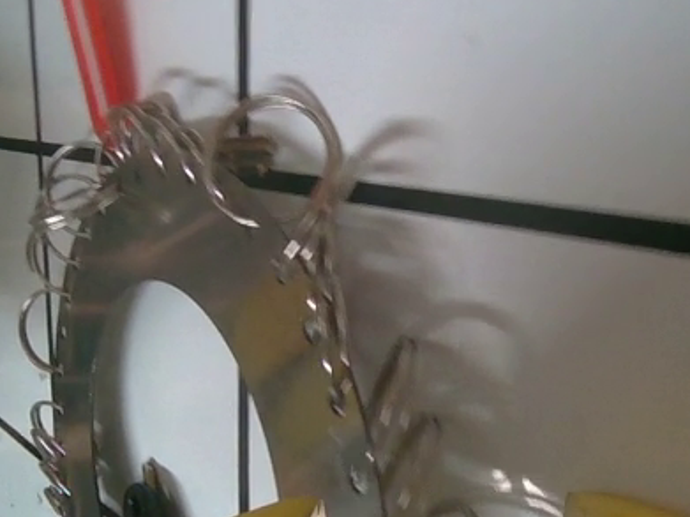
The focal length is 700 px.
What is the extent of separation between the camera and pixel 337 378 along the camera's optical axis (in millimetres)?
110

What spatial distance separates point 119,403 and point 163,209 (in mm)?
69

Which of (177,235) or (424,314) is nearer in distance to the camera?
(424,314)

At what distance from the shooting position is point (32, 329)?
0.762 feet

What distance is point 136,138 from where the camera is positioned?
151 mm

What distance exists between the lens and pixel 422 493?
11.0cm

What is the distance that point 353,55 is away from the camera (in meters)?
0.113

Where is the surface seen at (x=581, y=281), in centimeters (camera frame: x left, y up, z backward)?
(-3.0, -0.3, -8.7)

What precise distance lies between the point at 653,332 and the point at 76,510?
0.184m

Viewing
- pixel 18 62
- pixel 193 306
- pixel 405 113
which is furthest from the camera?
pixel 18 62

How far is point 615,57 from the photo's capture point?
0.263 feet

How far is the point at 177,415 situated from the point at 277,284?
2.53 inches

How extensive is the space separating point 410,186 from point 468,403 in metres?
0.034

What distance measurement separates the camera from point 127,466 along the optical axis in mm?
191

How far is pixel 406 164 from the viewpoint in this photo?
0.351 ft

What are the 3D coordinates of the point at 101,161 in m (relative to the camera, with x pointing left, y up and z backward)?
(0.059, 0.024, -0.178)

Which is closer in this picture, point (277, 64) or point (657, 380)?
point (657, 380)
